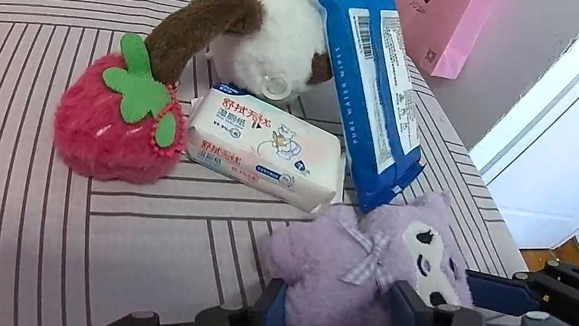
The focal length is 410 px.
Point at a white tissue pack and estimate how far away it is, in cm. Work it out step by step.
Pixel: (239, 135)
Opposite edges: (189, 113), (343, 182)
Size in pixels = √((343 - 189)² + (182 - 113)²) = 169 px
Real size ≈ 8.5 cm
Depth = focal length × real size / size in pixels = 410 × 8.5 / 169 = 20.6 cm
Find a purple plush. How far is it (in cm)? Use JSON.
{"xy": [339, 266], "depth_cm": 15.6}
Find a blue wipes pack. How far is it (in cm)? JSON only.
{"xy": [363, 29], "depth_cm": 20.5}
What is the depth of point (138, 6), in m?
0.240
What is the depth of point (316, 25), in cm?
20.0
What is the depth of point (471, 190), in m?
0.302
